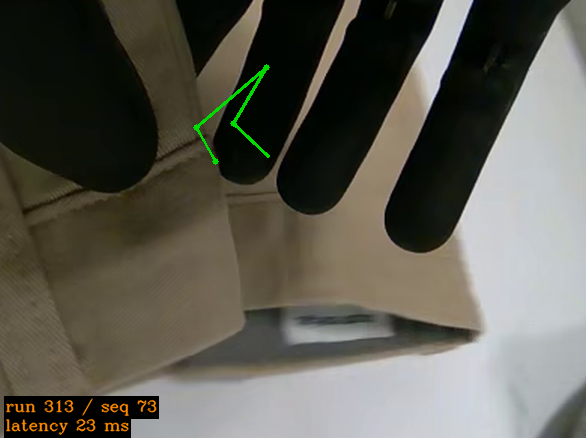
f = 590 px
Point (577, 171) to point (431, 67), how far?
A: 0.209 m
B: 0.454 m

A

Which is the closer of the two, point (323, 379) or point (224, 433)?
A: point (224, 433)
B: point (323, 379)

A

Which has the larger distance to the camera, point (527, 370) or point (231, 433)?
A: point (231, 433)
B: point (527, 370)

B

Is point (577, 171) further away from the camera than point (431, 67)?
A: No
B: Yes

B

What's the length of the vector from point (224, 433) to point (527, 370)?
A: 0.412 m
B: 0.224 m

B

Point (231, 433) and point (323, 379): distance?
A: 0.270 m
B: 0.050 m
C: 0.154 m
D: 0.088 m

B

